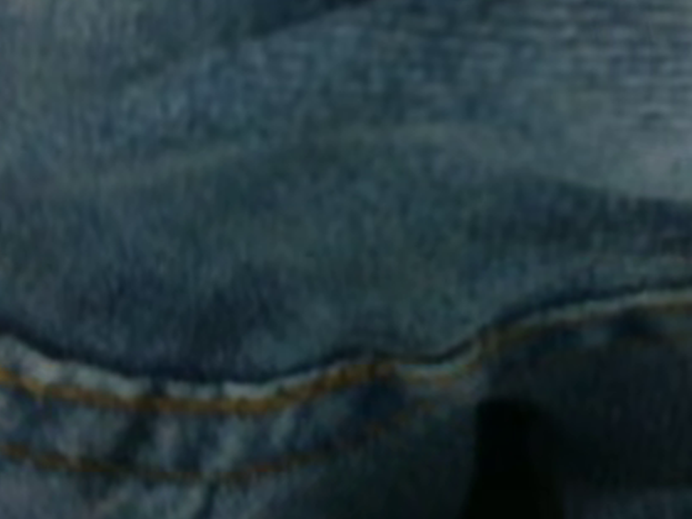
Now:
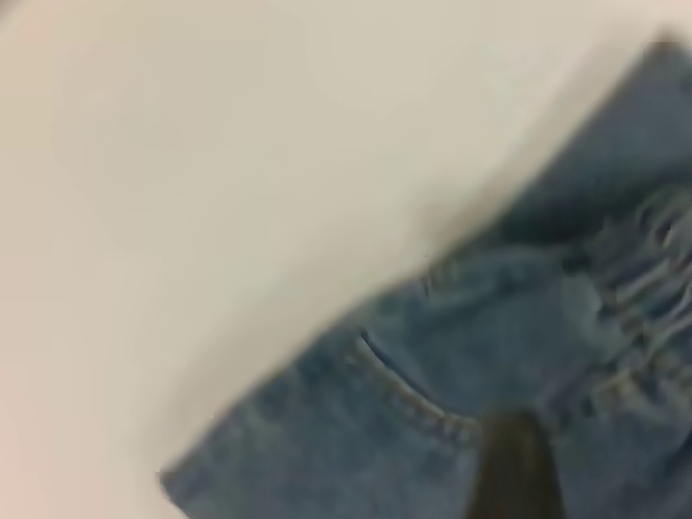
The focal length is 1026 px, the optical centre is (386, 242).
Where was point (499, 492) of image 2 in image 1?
on the gripper
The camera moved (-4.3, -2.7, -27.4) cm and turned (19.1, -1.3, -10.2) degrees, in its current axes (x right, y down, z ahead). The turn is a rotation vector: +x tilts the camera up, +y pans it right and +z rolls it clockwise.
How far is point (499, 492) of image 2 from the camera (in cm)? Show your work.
Same point in image 1: it moves with the camera, so can't triangulate
Depth by eye ≈ 10.6 cm
